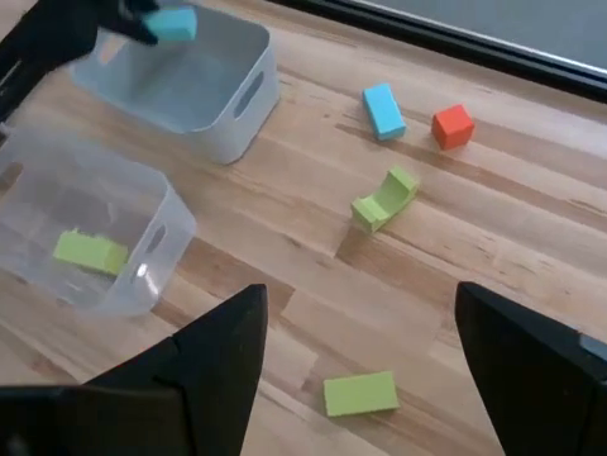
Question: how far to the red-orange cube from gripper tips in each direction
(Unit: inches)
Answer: right: 4.5 inches, then up: 0.3 inches, then forward: 12.9 inches

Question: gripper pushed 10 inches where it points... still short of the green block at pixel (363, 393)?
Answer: nope

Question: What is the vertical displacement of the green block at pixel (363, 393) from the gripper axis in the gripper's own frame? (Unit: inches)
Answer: down: 7.9 inches

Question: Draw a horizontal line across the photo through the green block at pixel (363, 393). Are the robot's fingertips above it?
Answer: yep

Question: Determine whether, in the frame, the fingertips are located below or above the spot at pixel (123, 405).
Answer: above

